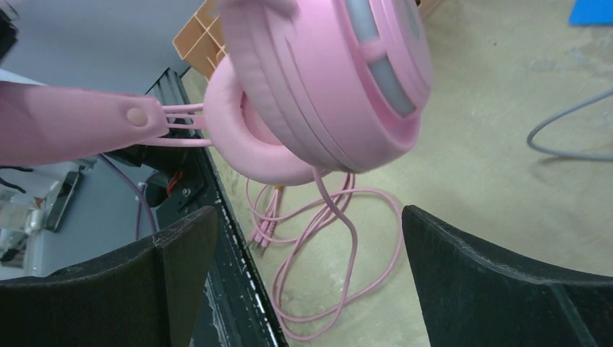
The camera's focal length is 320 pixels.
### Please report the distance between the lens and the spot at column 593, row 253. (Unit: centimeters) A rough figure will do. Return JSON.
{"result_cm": 23}

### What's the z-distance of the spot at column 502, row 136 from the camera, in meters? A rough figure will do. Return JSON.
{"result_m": 0.29}

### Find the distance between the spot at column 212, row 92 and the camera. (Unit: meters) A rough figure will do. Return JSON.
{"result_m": 0.20}

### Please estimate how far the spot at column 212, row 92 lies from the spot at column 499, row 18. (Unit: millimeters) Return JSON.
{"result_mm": 318}

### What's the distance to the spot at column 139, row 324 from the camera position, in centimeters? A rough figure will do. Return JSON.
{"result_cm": 8}

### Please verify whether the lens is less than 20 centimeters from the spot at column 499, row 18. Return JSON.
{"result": false}

